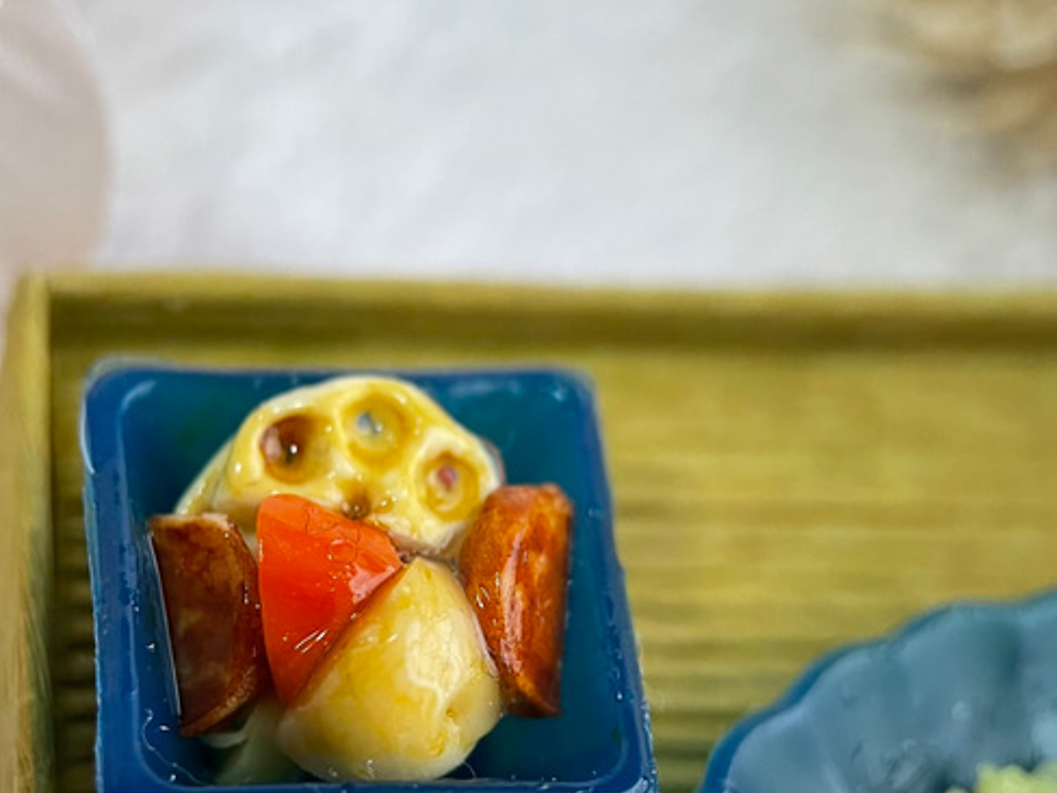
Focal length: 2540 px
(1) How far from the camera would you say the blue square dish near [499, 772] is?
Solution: 5.4 cm
